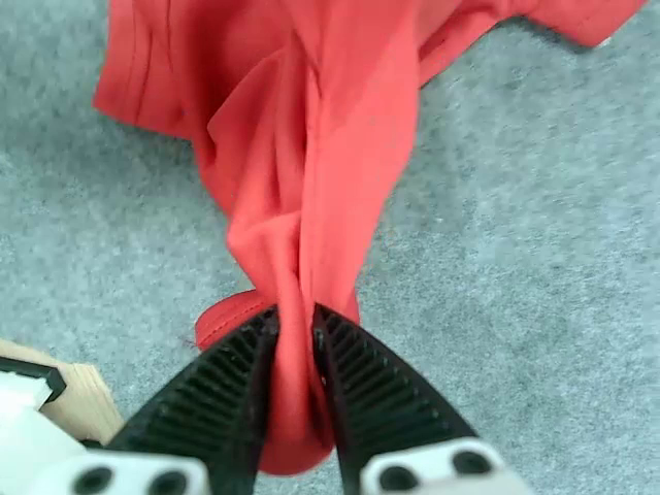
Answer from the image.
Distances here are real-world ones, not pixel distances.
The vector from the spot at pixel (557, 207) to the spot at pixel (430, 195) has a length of 6.3 cm.
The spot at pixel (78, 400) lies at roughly 26.5 cm from the camera.
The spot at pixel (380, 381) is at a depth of 9.9 cm.
